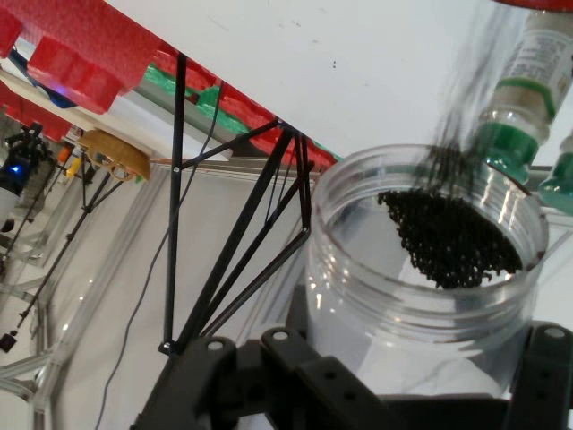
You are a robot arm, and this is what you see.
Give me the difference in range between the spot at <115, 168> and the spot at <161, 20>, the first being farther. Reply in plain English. The spot at <115, 168> sits deeper in the scene than the spot at <161, 20>, by 1704 mm.
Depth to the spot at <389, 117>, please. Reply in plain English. Measured from the camera, the spot at <389, 117> is 582 mm away.
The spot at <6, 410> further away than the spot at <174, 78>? yes
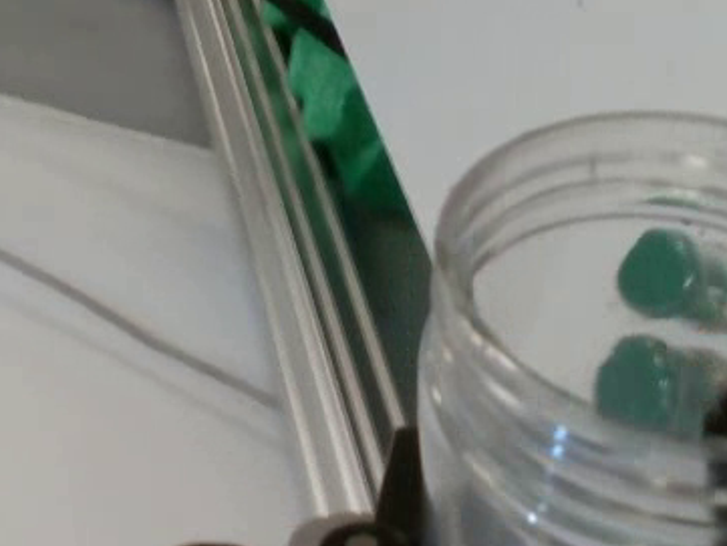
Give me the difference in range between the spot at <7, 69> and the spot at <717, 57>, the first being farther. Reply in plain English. The spot at <7, 69> sits deeper in the scene than the spot at <717, 57>, by 421 mm.
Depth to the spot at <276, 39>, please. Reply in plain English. Measured from the camera, the spot at <276, 39> is 1050 mm away.
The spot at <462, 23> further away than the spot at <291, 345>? no
